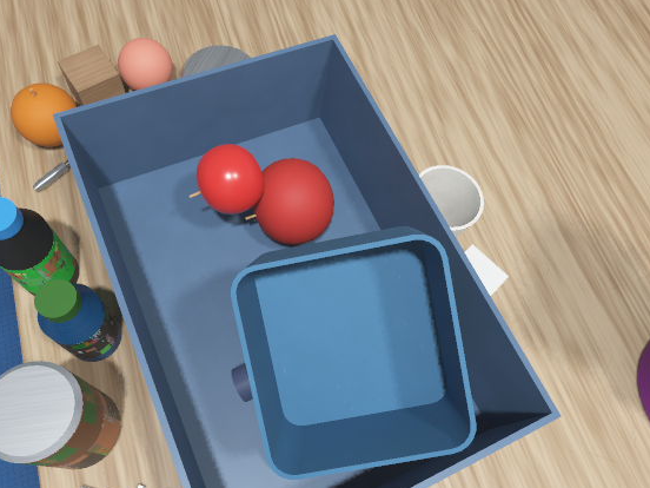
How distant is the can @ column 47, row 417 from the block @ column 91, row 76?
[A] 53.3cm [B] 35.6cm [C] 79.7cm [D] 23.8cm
[B]
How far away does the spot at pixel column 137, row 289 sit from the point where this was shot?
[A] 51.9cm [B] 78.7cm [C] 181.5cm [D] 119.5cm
[A]
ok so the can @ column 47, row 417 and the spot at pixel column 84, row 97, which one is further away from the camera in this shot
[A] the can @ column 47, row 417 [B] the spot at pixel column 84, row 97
[B]
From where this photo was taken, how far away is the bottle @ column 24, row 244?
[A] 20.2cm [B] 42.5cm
[B]
